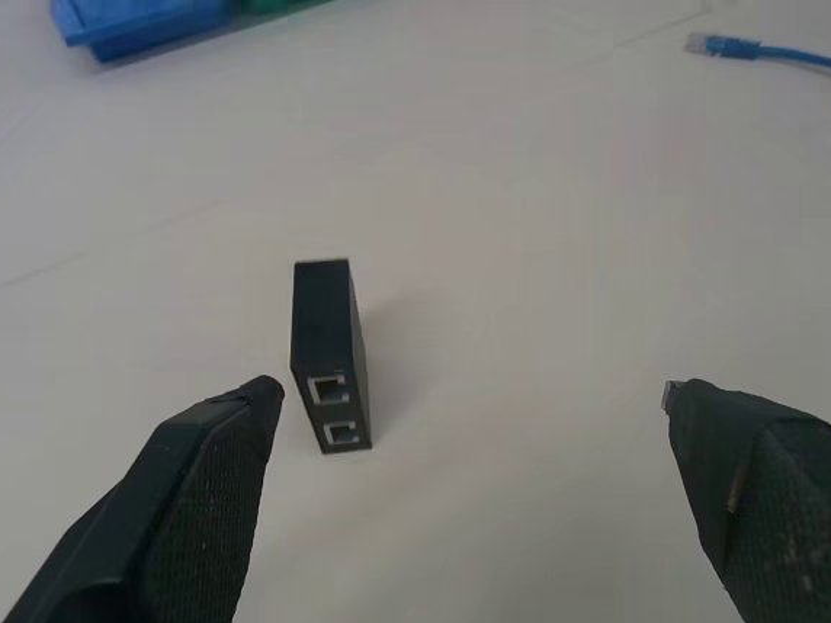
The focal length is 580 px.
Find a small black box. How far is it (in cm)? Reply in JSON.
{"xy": [329, 352], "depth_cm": 17.0}
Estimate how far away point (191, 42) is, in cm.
41.9
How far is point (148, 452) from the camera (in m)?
0.069
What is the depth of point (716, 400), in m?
0.085
